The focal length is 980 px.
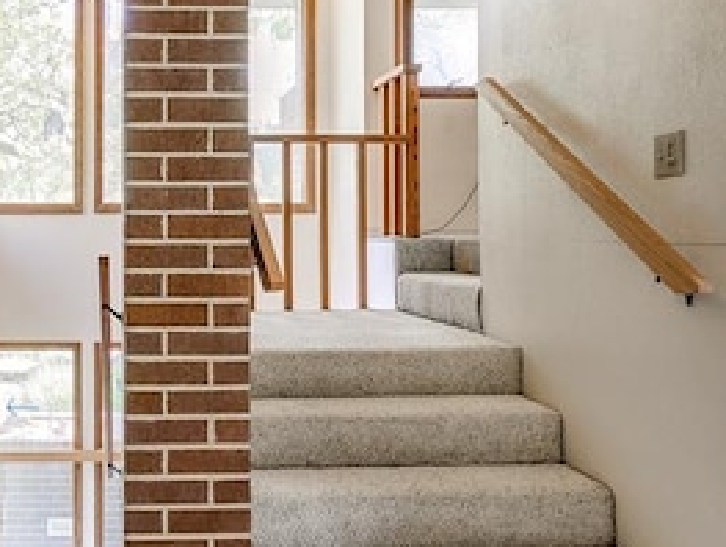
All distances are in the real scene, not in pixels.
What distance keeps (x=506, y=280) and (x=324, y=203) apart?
1507 millimetres

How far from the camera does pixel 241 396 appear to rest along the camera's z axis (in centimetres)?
237

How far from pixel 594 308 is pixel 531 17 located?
3.63 feet

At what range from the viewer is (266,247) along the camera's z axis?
278cm

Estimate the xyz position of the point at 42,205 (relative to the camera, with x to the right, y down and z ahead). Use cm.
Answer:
(-211, -44, 622)

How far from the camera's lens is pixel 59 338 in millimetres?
6297

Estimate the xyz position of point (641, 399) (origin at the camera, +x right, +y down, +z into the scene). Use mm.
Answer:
(732, 332, 2888)

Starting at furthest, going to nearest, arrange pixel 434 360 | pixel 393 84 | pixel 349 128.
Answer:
pixel 349 128, pixel 393 84, pixel 434 360

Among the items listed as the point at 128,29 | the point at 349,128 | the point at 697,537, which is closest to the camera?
the point at 128,29

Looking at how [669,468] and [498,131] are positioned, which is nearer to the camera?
[669,468]

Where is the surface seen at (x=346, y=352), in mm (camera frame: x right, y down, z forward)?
(-70, 269, 3494)

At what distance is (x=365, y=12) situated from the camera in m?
5.80

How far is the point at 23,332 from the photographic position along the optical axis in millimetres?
6215

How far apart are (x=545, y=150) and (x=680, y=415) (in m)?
0.88

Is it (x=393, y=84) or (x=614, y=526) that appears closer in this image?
(x=614, y=526)

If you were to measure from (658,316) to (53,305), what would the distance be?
4.46 metres

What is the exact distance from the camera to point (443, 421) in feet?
10.7

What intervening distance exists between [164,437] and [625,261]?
1.40 metres

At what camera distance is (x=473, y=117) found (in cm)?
666

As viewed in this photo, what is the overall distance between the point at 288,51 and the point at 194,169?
4.42 m

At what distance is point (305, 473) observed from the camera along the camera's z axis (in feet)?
10.2

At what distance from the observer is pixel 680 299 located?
8.89ft

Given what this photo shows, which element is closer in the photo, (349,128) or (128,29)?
(128,29)
